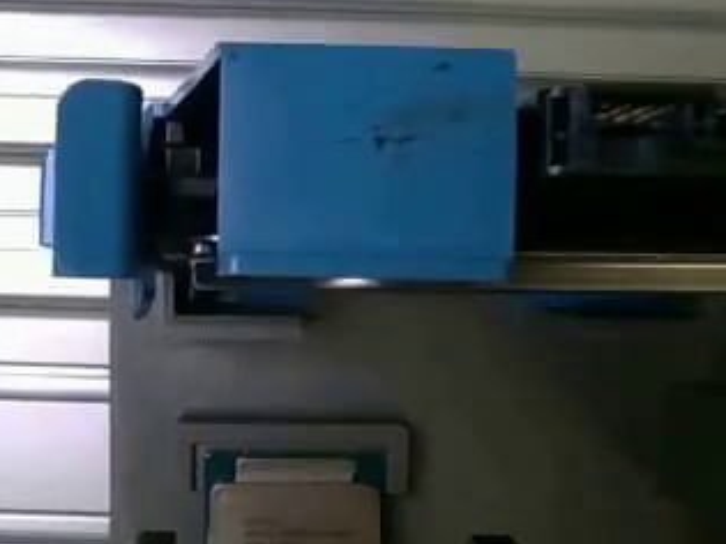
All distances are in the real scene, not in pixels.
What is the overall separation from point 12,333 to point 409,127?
179 mm

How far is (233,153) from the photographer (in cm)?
7.6

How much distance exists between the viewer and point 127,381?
0.22 metres

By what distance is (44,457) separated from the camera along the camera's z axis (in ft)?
0.75

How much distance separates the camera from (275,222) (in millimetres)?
76

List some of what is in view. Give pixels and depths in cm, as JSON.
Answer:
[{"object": "blue block", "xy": [358, 164], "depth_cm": 7.7}]

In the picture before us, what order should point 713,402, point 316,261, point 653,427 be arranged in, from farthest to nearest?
point 653,427, point 713,402, point 316,261

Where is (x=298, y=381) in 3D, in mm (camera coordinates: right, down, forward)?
(-17, 28, 229)

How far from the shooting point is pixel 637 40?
0.25 m

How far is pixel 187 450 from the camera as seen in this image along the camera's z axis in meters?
0.22

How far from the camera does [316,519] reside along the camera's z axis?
8.56 inches

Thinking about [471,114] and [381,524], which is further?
[381,524]

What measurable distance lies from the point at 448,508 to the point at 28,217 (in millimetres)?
132

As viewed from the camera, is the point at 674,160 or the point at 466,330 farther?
the point at 466,330

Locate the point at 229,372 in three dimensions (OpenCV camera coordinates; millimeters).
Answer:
(-34, 25, 227)

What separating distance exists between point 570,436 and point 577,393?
11mm

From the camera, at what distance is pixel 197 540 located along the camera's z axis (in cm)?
22.4

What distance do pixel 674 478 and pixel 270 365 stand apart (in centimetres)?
10.5
